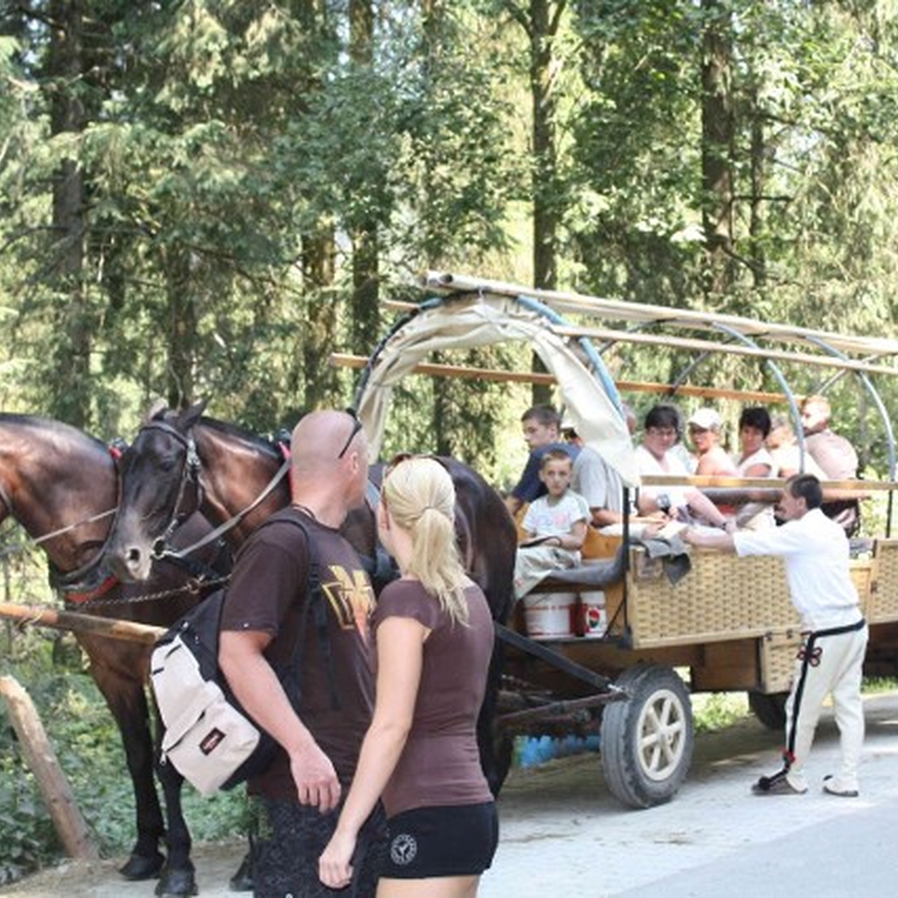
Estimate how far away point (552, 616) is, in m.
10.273
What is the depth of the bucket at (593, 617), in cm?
1007.0
